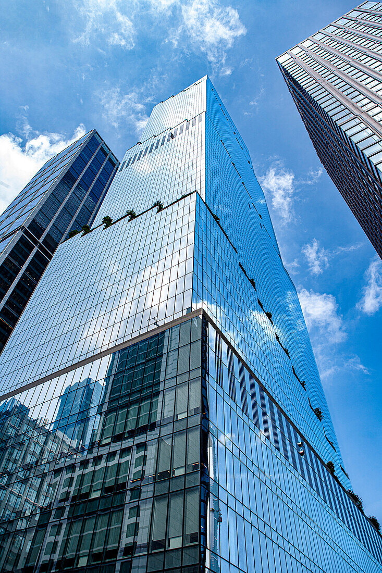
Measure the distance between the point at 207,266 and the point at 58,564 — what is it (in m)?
31.0

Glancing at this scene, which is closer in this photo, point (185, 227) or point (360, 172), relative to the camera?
point (185, 227)

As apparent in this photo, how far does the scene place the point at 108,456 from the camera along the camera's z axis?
93.8 feet

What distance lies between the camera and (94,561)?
23.7 m

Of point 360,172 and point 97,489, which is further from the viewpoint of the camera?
point 360,172

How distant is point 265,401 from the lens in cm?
4222

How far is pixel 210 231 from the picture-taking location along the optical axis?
5025 cm

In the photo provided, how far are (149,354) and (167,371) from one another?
143 inches

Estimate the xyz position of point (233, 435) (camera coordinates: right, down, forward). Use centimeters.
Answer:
(360, 1259, 3000)

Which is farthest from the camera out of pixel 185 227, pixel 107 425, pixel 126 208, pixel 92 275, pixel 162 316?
pixel 126 208

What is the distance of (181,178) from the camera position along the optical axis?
67.8 metres

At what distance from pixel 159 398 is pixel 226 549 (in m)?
11.3

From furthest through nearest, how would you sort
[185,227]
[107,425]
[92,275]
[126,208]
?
[126,208] → [92,275] → [185,227] → [107,425]

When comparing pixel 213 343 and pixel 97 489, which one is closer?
pixel 97 489

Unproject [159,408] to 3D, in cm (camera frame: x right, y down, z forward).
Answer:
(-257, 989, 2881)

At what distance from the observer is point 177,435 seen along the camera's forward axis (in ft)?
86.0

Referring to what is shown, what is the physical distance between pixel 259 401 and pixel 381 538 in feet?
187

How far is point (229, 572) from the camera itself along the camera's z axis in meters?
22.2

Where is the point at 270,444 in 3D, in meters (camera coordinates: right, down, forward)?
(8.46, 16.83, 38.00)

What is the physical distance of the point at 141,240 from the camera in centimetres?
5378

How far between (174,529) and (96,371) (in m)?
18.9

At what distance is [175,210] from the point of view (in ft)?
173

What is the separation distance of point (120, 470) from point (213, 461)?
742 centimetres
